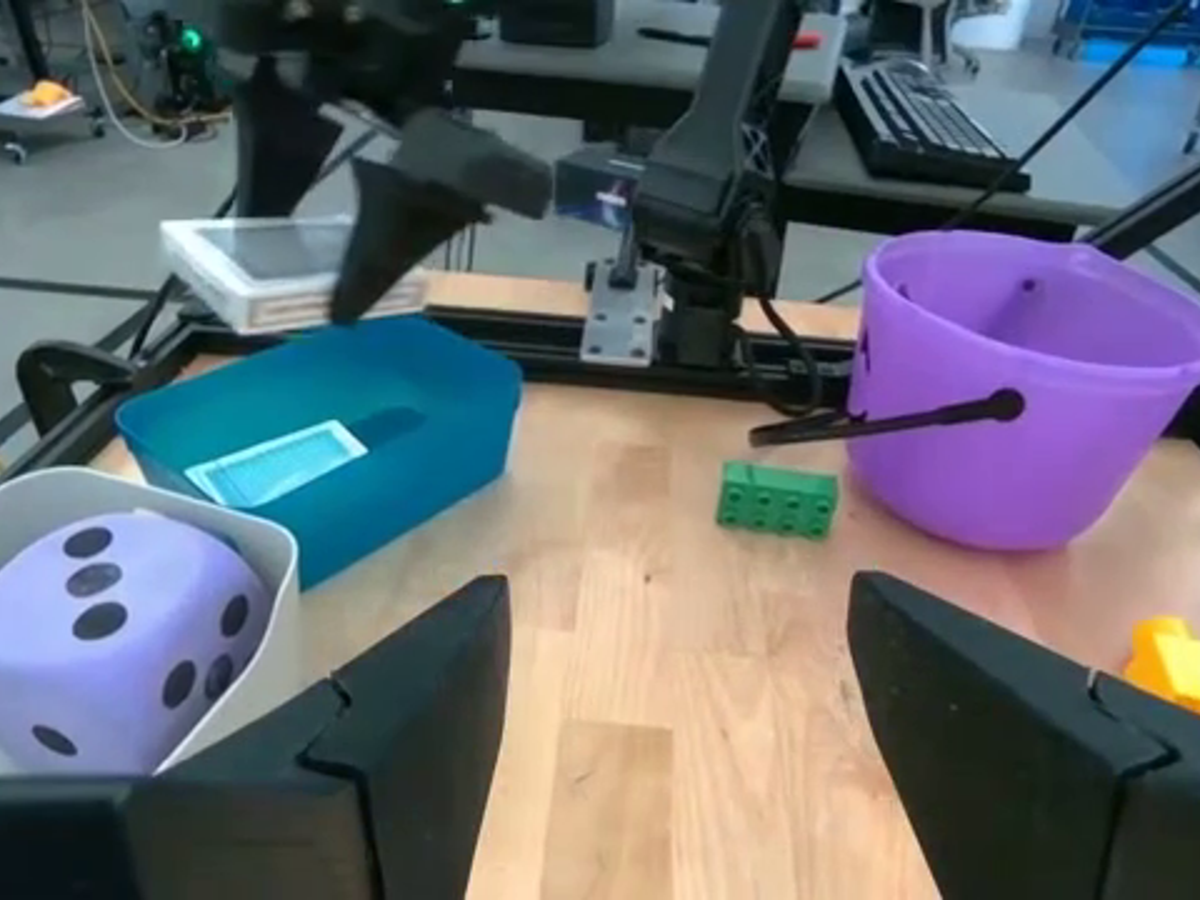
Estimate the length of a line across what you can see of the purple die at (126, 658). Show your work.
Actual span ≈ 9.1 cm
Edges: (21, 552), (194, 726)
Span in pixels = √((194 − 21)² + (726 − 552)²) = 245 px
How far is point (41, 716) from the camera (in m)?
0.274
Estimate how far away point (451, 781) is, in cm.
7.8
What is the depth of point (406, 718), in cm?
6.7
